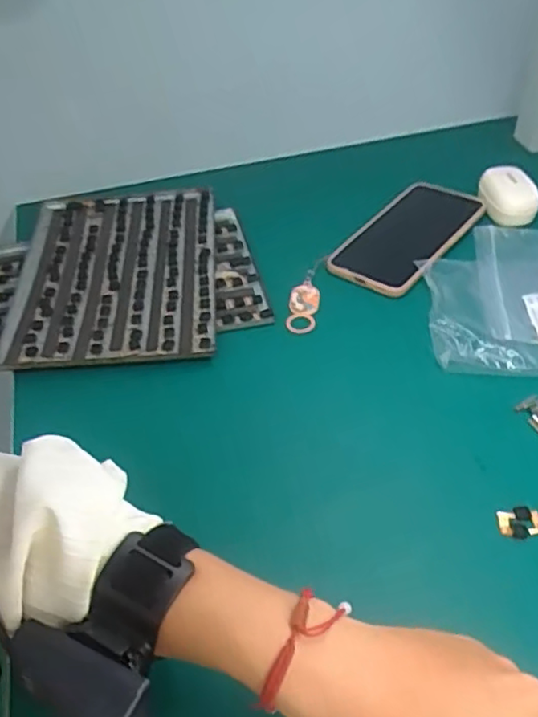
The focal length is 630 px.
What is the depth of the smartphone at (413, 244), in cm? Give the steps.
Opposite edges: (326, 267), (482, 202)
Actual size across the line of sight ≈ 15.4 cm
Apparent size = sqrt((482 - 326)^2 + (267 - 202)^2) = 169 px
Distance = focal length * actual size / apparent size = 630 * 15.4 / 169 = 57.4 cm
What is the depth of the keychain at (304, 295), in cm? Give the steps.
Opposite edges: (317, 260), (304, 334)
Actual size across the line of sight ≈ 6.4 cm
Apparent size = sqrt((317 - 304)^2 + (334 - 260)^2) = 75 px
Distance = focal length * actual size / apparent size = 630 * 6.4 / 75 = 53.8 cm
